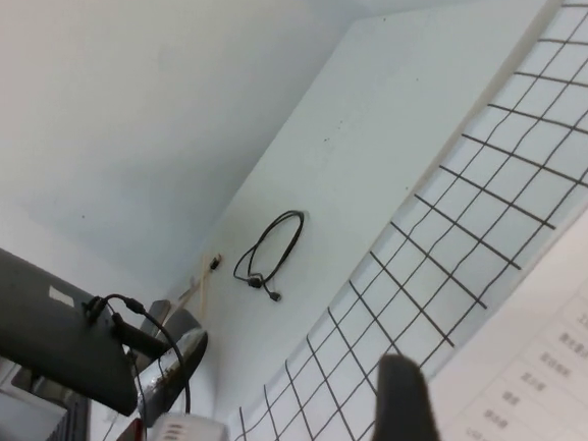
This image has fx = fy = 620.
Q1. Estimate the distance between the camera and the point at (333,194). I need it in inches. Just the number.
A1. 34.6

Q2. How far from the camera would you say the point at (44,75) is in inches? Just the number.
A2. 49.3

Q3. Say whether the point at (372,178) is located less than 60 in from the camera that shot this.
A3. yes

